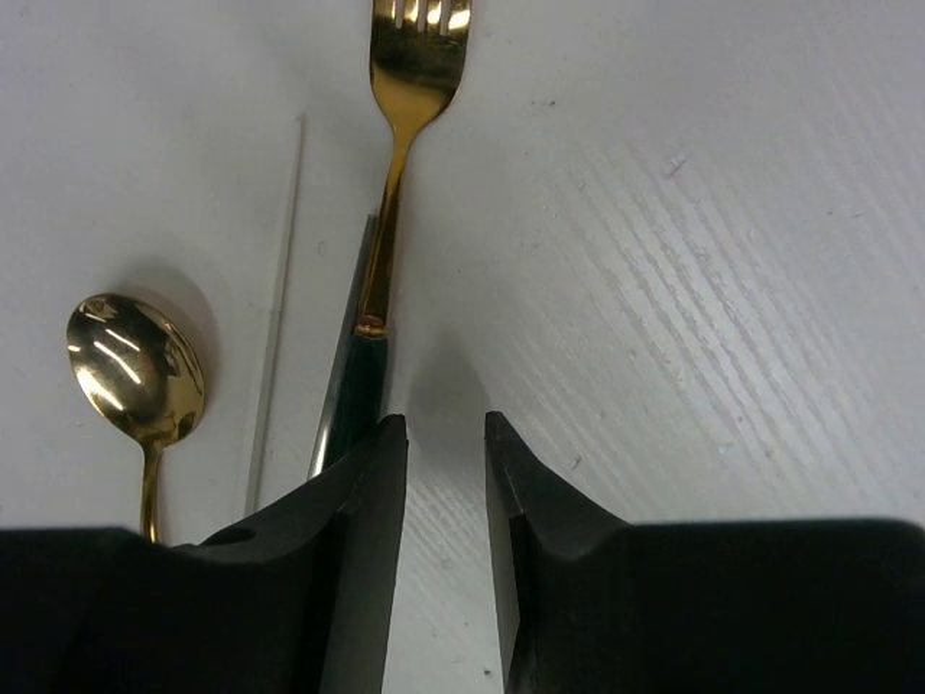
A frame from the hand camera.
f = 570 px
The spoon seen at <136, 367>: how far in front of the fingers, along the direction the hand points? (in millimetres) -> It's 14 mm.
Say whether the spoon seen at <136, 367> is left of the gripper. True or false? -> true
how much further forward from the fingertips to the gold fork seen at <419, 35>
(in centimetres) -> 6.5 cm from the fingertips.
